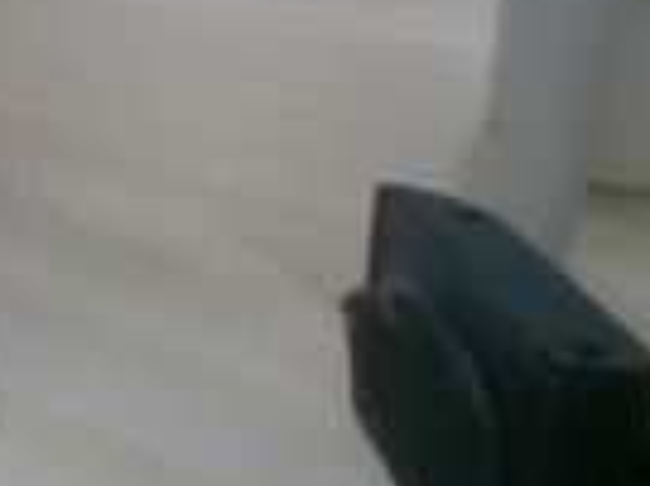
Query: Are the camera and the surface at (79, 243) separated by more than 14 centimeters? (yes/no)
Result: yes
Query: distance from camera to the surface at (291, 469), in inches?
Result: 8.7 inches.
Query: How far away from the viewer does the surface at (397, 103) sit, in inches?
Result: Its depth is about 12.3 inches.
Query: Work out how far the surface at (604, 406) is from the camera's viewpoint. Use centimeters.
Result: It's roughly 7.7 centimeters from the lens.
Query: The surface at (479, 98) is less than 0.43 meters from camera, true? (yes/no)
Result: yes
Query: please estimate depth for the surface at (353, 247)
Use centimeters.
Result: Somewhere near 26.8 centimeters.
